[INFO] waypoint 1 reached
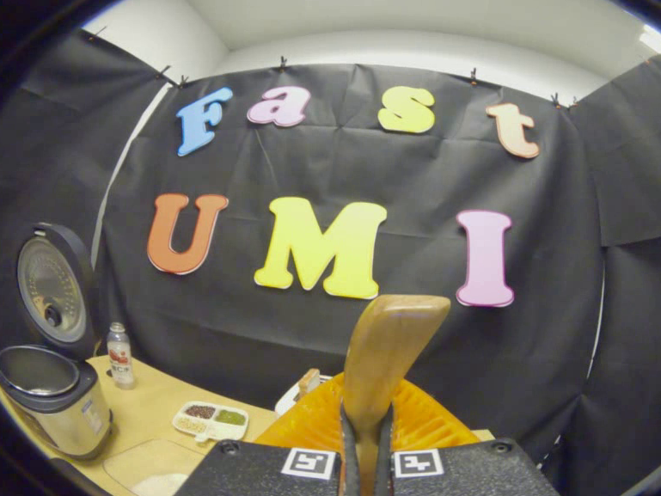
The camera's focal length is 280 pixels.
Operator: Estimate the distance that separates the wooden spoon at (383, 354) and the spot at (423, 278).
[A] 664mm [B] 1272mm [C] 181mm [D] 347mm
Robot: [A] 664mm
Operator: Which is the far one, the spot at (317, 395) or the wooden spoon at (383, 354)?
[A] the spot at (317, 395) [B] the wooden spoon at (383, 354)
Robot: [A] the spot at (317, 395)
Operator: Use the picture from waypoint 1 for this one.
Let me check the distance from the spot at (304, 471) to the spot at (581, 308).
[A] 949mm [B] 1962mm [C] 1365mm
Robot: [A] 949mm
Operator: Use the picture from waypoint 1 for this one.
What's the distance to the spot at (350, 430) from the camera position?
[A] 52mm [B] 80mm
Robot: [B] 80mm
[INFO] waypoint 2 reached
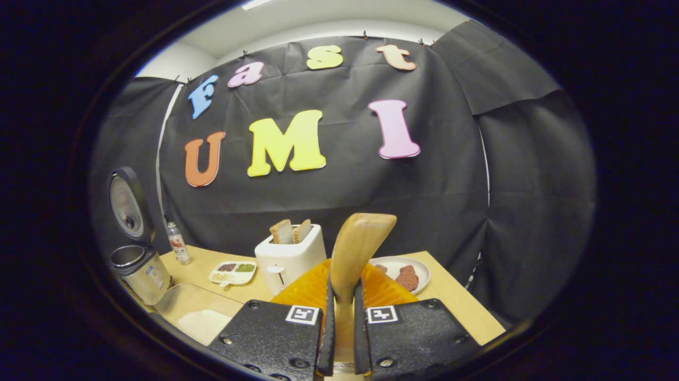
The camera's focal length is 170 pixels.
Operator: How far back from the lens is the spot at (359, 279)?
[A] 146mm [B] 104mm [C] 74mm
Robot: [B] 104mm
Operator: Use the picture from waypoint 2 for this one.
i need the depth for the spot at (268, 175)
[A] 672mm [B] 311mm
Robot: [A] 672mm
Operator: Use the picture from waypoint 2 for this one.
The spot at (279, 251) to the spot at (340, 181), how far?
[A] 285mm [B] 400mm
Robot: [B] 400mm
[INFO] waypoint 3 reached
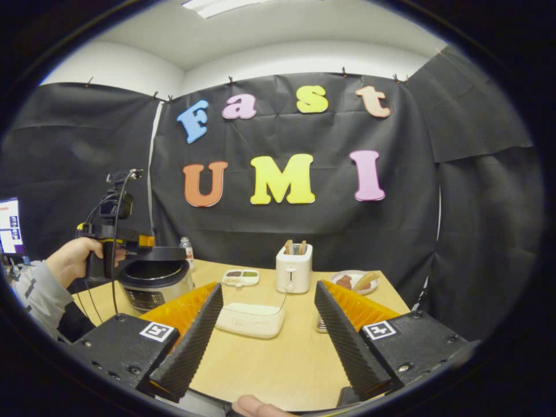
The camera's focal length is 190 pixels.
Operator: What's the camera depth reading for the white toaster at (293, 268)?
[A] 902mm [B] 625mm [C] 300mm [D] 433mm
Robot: [B] 625mm
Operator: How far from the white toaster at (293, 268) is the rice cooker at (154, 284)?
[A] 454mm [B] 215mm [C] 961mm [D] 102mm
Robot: [A] 454mm
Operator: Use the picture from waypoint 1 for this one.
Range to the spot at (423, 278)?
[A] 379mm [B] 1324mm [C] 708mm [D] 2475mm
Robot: [C] 708mm
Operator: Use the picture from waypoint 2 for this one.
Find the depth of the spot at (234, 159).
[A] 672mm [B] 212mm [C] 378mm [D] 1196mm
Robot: [A] 672mm
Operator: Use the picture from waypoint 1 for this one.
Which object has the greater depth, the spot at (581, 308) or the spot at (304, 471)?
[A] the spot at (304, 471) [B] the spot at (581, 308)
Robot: [B] the spot at (581, 308)
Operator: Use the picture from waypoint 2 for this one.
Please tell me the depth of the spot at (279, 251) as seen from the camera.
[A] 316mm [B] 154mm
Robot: [A] 316mm
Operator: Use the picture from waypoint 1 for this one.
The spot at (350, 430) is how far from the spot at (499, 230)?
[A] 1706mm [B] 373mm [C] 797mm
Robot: [C] 797mm
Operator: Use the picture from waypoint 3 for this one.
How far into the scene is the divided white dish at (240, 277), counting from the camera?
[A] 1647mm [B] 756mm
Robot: [B] 756mm
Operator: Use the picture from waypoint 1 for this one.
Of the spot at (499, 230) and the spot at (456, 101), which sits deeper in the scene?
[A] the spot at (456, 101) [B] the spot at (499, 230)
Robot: [A] the spot at (456, 101)
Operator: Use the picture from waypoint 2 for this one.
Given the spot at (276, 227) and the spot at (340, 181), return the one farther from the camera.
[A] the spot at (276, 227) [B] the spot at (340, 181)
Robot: [B] the spot at (340, 181)
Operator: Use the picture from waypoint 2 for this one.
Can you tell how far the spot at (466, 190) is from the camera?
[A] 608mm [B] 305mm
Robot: [A] 608mm
